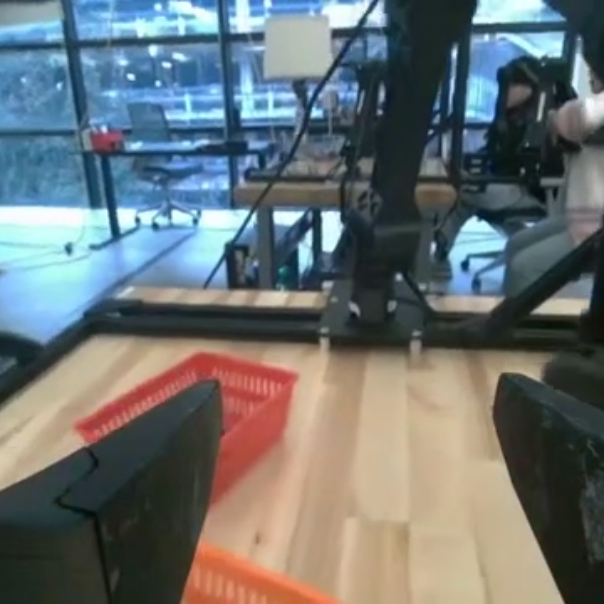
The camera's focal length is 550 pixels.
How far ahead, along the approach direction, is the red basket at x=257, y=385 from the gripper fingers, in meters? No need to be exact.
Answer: 0.34 meters
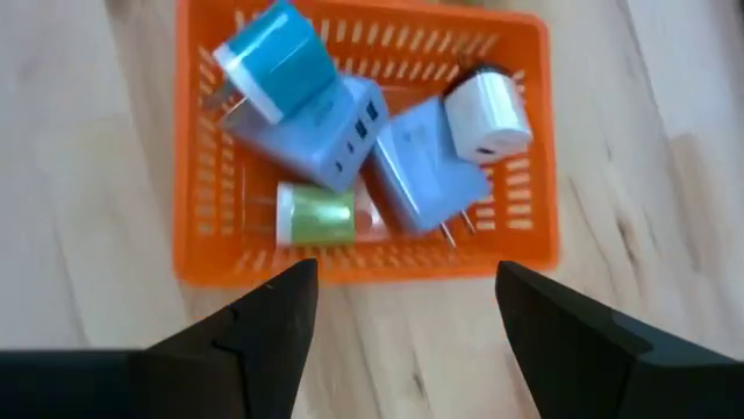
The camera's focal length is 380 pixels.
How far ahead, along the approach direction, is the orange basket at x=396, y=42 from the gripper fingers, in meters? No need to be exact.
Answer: 0.10 meters
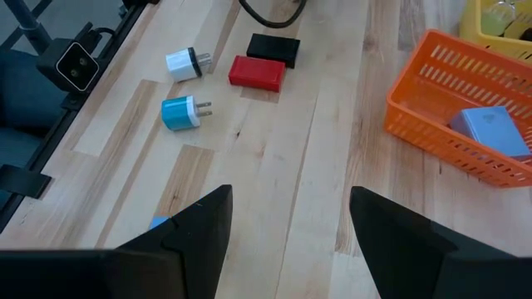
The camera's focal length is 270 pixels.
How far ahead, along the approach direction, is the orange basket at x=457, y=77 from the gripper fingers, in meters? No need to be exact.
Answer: 0.21 meters
